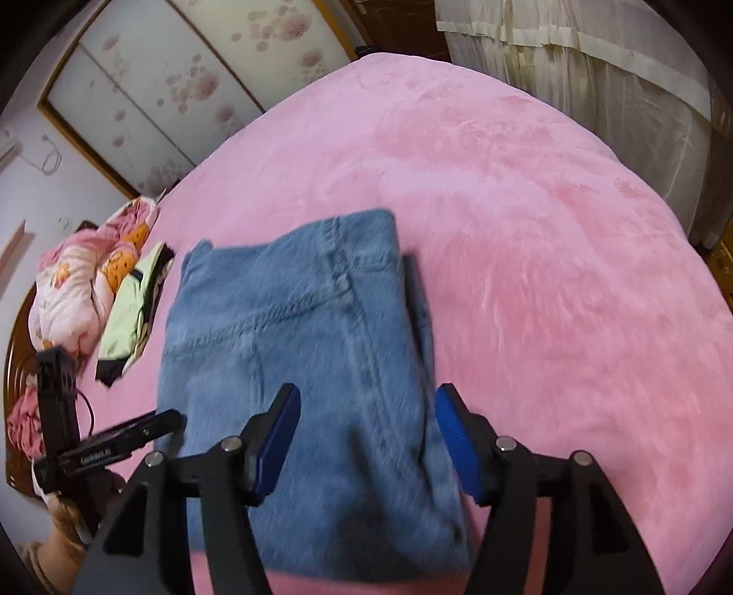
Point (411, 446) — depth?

13.8cm

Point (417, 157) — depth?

26.8cm

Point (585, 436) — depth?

10.6cm

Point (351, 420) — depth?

15.7cm

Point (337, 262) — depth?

19.4cm

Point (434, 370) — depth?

16.1cm

